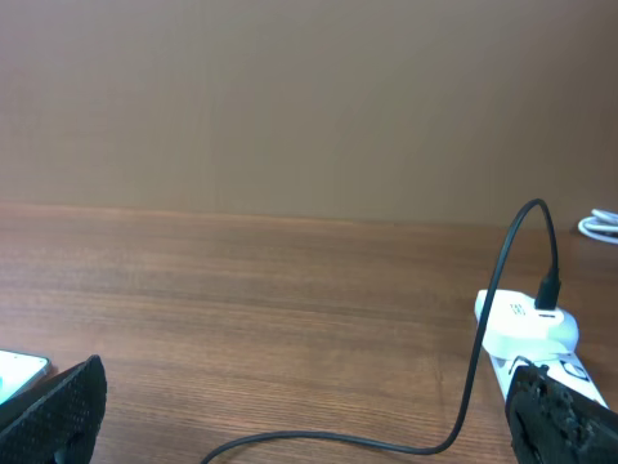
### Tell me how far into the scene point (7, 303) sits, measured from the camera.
43.8 centimeters.

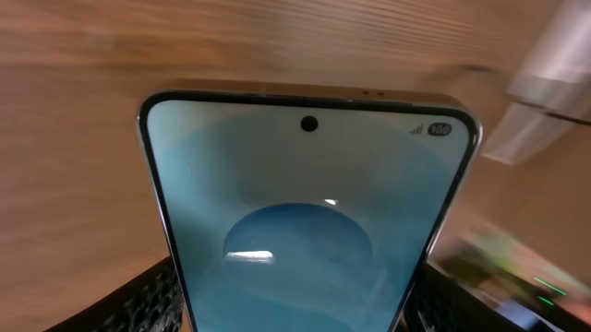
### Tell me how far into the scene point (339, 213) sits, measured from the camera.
7.6 centimeters.

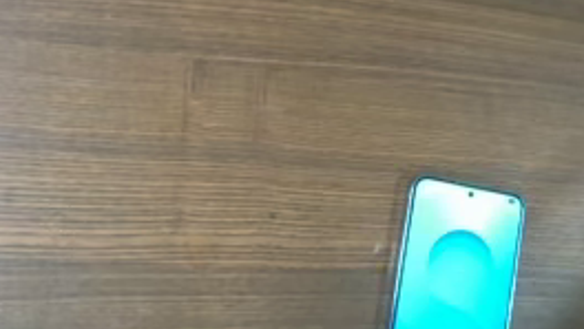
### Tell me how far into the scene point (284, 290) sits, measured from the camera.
37.4 centimeters.

